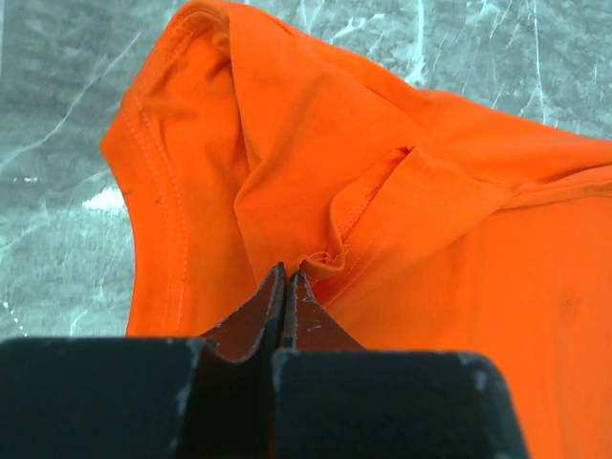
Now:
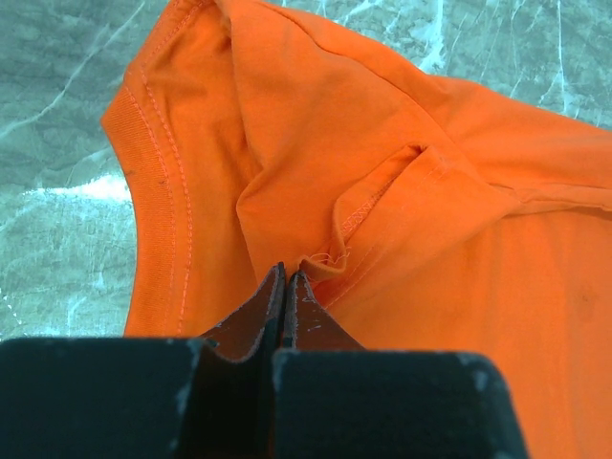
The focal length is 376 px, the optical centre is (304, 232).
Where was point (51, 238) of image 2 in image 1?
[54, 255]
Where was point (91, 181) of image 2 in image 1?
[91, 201]
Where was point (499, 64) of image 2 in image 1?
[479, 80]
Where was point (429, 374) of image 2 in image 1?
on the gripper
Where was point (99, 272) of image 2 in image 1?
[100, 286]
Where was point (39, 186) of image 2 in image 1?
[43, 207]
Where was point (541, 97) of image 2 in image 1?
[521, 110]
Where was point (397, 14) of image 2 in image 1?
[379, 36]
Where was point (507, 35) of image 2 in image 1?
[486, 53]
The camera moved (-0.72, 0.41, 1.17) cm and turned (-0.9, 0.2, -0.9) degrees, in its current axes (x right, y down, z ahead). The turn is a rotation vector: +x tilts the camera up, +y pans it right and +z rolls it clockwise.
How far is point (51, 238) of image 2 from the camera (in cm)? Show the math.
In image 1: (54, 255)
Lens distortion: small
Corrected for the turn = (54, 255) rotated by (0.9, -0.2, 0.9) degrees = (52, 245)
Disparity in y = 245 − 238 = 7 px, too small to triangulate
Depth by eye ≈ 17.7 cm
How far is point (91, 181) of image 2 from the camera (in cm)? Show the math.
In image 1: (91, 201)
Lens distortion: small
Corrected for the turn = (91, 201) rotated by (0.9, -0.2, 0.9) degrees = (90, 192)
Disparity in y = 192 − 181 = 11 px
Pixels from centre = 192 − 232 = -40 px
Depth = (focal length × move down − pixels from centre × move ahead) ÷ disparity = (376 × 0.41 − (-40) × 1.17) ÷ 11 = (154.16 − (-46.8)) ÷ 11 = 200.96 ÷ 11 = 18.3 cm
